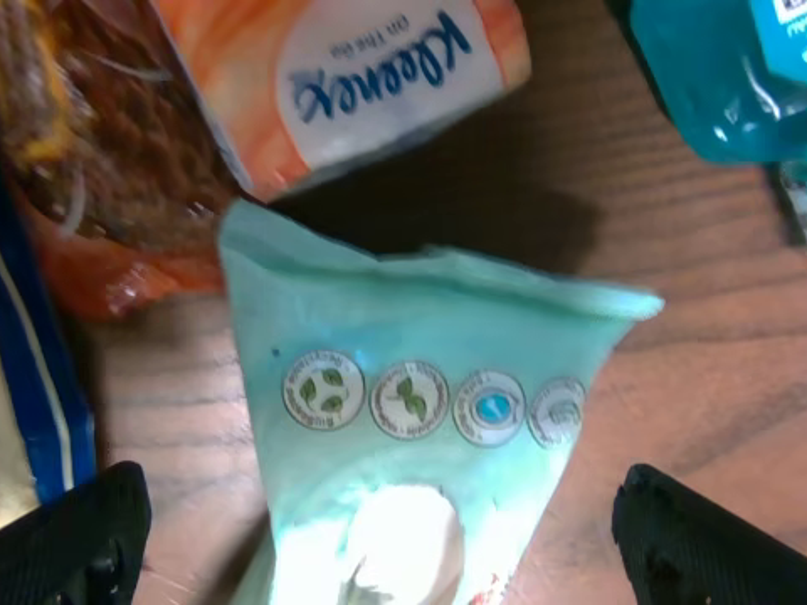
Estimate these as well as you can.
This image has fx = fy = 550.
[request] Need to align with the pale green packet seen at (x=421, y=358): what's my horizontal and vertical correction, in cm?
[reply] right 0.8; up 2.1
[request] camera to the pale green packet seen at (x=421, y=358) distance pls
[cm]
[reply] 9.6
